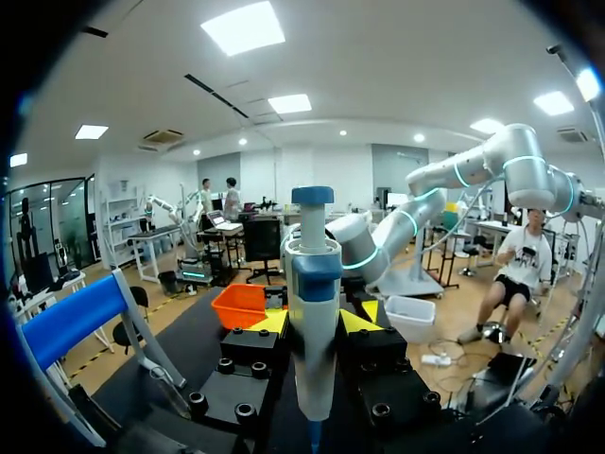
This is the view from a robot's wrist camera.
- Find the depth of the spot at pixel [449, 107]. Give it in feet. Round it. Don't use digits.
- seven feet
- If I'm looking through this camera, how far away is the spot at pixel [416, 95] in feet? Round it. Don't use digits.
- seven feet
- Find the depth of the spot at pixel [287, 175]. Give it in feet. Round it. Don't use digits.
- seventeen feet
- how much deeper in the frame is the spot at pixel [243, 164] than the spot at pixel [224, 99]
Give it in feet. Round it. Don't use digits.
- ten feet
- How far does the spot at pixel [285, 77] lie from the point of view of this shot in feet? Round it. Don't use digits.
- six feet
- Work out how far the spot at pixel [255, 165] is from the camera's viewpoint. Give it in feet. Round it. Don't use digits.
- seventeen feet
